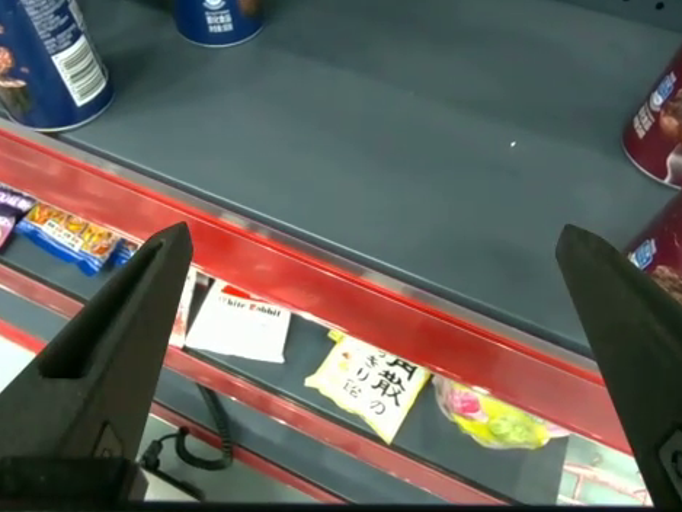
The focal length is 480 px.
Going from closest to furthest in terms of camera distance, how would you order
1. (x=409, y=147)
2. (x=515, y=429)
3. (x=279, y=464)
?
(x=409, y=147), (x=515, y=429), (x=279, y=464)

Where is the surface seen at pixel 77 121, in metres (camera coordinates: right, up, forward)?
(-0.160, 0.082, 0.288)

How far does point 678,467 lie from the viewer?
8.2 centimetres

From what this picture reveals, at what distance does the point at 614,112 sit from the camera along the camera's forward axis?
0.323 metres

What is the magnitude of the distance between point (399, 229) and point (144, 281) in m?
0.181

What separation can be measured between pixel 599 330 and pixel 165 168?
0.246 m

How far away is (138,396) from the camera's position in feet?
0.305

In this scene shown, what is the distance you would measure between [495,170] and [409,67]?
4.12 inches

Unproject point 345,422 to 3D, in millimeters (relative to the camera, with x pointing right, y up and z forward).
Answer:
(5, -212, 607)

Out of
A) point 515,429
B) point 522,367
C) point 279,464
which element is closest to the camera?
point 522,367

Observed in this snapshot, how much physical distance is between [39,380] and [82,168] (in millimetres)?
244

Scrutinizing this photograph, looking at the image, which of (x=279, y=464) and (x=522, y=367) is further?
(x=279, y=464)

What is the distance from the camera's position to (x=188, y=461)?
99.5cm

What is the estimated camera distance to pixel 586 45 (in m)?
0.362

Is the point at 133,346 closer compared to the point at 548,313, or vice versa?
the point at 133,346

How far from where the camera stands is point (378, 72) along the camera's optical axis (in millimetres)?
333

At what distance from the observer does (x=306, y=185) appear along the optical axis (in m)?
0.277

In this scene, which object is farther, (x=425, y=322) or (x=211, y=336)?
(x=211, y=336)

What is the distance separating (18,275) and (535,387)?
743mm

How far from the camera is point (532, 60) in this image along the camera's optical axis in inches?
13.76

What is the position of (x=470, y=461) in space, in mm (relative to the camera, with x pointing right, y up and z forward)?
(159, -254, 591)

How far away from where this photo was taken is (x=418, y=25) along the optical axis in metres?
0.364

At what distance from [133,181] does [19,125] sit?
9.2 cm
